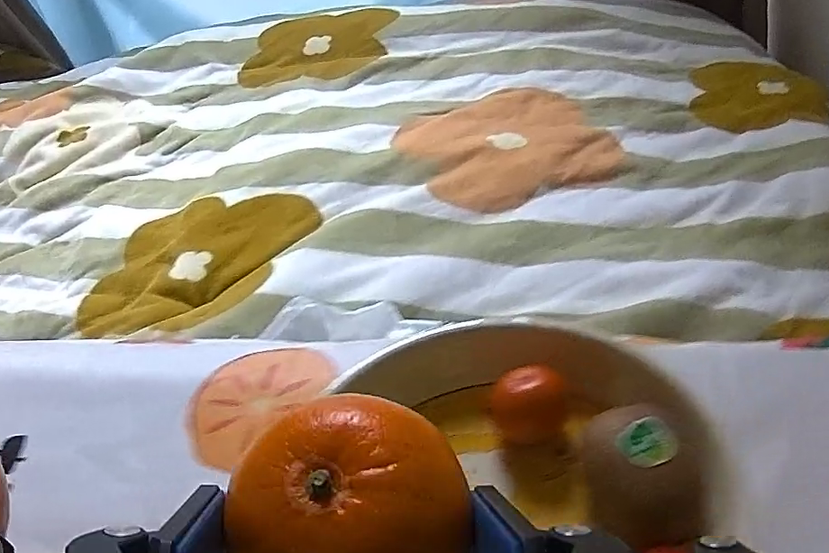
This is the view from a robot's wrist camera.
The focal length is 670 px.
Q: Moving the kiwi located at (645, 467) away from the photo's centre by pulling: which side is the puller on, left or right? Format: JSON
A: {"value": "right"}
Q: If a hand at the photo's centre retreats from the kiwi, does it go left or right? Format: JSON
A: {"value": "left"}
